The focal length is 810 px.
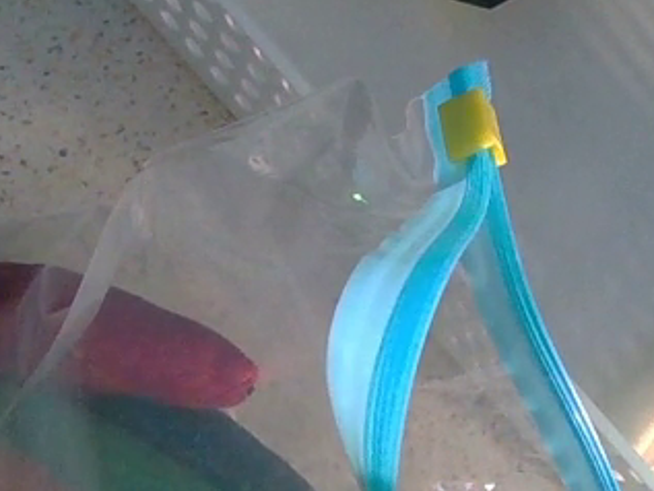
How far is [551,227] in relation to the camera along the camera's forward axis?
37.9 centimetres

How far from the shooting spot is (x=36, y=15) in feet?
1.101

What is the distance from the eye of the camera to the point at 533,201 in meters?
0.380

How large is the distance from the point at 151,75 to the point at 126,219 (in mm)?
64

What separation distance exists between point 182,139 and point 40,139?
5.5 cm

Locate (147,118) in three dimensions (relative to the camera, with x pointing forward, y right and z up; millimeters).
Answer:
(339, -73, 52)

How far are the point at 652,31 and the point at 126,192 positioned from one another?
28.8 cm

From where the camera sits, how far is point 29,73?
0.330 meters

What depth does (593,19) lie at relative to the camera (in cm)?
41.4

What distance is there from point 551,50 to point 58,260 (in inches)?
10.03

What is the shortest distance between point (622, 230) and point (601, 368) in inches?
2.80

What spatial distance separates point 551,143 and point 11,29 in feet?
0.805

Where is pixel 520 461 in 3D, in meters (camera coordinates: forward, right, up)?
(0.347, 0.086, -0.095)

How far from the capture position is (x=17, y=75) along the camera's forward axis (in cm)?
32.8

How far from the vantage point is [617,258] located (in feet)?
1.268

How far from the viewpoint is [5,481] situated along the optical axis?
0.772 feet

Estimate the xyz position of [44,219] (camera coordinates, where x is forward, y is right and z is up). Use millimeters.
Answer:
(318, -108, 10)

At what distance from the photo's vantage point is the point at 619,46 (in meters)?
0.415
